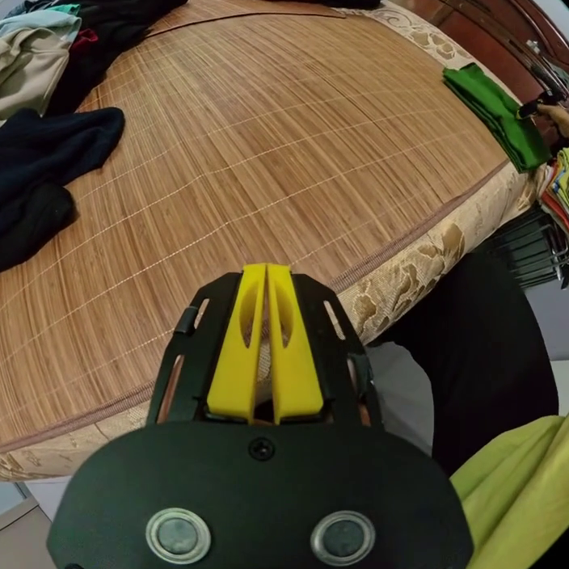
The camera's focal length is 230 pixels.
Q: Estimate how far from the lens point (335, 148) is.
[1] 0.350 m [2] 0.246 m
A: [1] 0.350 m
Q: farther from camera: point (60, 264) than point (304, 88)?
[1] Yes [2] No
A: [2] No
Q: closer one? point (119, 351) / point (419, 152)
[1] point (419, 152) [2] point (119, 351)
A: [2] point (119, 351)
Q: Find the depth of point (374, 328).
[1] 0.153 m [2] 0.070 m [3] 0.718 m [4] 0.331 m
A: [4] 0.331 m
Q: What depth would a depth sensor at the camera report for point (296, 115)?
[1] 0.714 m [2] 0.178 m [3] 0.357 m
A: [3] 0.357 m
